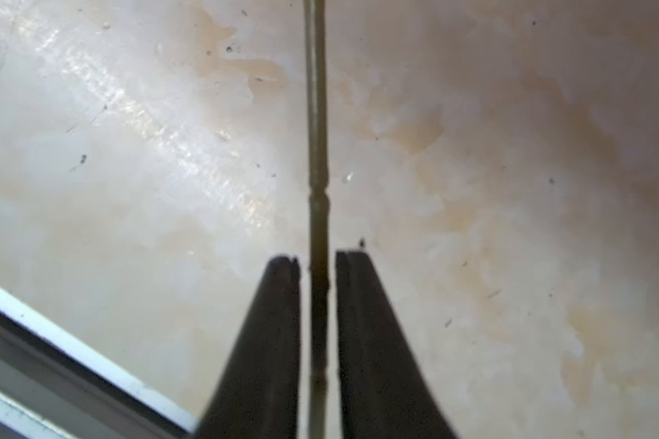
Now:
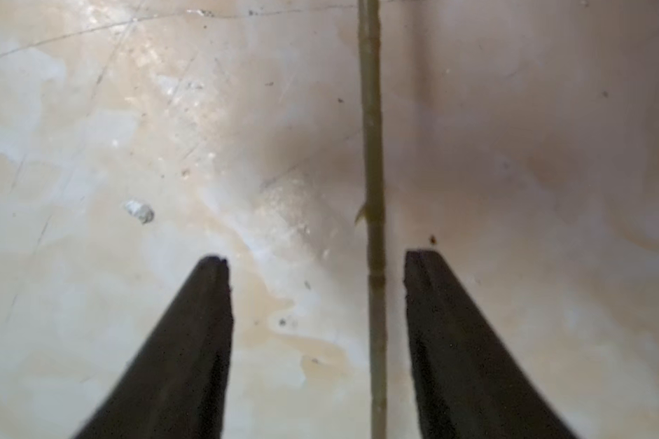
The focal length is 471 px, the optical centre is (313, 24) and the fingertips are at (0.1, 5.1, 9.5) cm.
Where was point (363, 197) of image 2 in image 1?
out of view
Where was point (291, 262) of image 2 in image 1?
out of view
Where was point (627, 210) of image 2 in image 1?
out of view
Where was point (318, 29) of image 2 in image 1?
out of view
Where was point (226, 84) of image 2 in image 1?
out of view
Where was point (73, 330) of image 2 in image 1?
[56, 83]
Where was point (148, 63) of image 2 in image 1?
out of view
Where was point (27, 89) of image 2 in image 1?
out of view
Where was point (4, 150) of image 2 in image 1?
out of view
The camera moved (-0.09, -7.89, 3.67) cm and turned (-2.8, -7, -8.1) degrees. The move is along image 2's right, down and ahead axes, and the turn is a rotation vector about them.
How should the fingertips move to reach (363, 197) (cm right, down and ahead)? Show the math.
Match in image 1: out of view, so can't triangulate
Estimated depth ≈ 12.1 cm
Right of the camera ≈ 1.3 cm
Down from the camera ≈ 4.1 cm
Offset = (right, down, depth) − fingertips = (1.3, 4.1, 12.1) − (0.1, 5.1, 9.5) = (1.2, -1.0, 2.6) cm
Between the fingers? no
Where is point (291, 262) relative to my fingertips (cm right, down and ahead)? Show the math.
Match in image 1: out of view, so can't triangulate
Estimated depth ≈ 12.4 cm
Right of the camera ≈ -0.6 cm
Down from the camera ≈ 5.9 cm
Offset = (right, down, depth) − fingertips = (-0.6, 5.9, 12.4) − (0.1, 5.1, 9.5) = (-0.7, 0.8, 2.9) cm
Between the fingers? no
